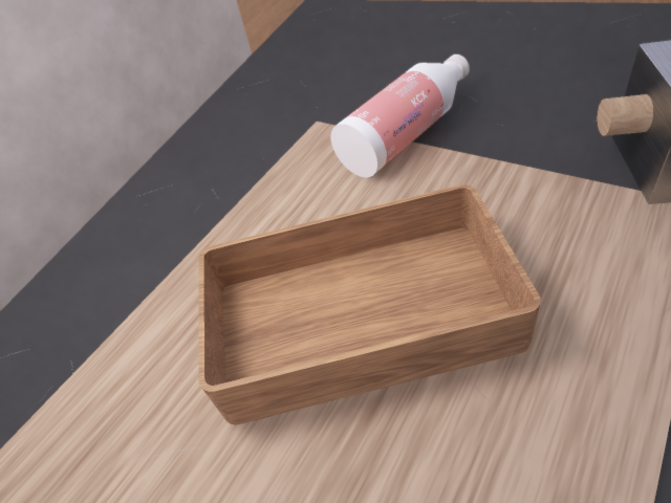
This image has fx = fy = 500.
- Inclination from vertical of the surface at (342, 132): 0 degrees
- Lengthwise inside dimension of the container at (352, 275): 23.5 cm
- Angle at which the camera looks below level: 47 degrees
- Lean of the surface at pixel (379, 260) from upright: 90 degrees
